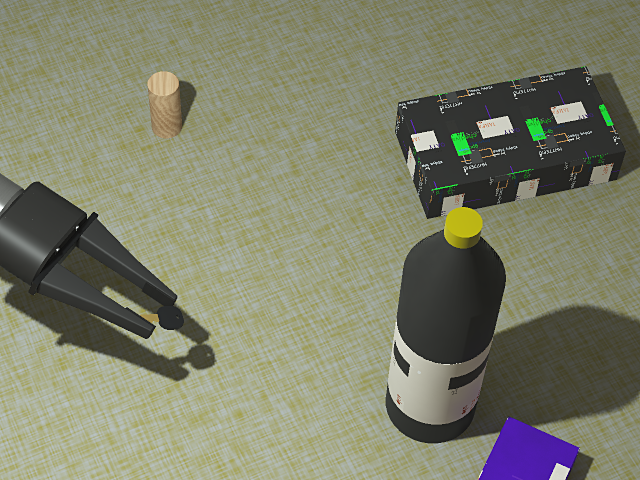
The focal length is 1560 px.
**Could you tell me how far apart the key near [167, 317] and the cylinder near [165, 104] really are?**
1.0 ft

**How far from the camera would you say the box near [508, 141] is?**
5.4 ft

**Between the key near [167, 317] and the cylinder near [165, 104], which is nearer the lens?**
the key

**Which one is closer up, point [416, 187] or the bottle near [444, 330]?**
the bottle near [444, 330]

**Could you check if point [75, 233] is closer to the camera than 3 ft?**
nope

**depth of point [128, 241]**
5.3 ft

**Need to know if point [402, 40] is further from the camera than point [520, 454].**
yep

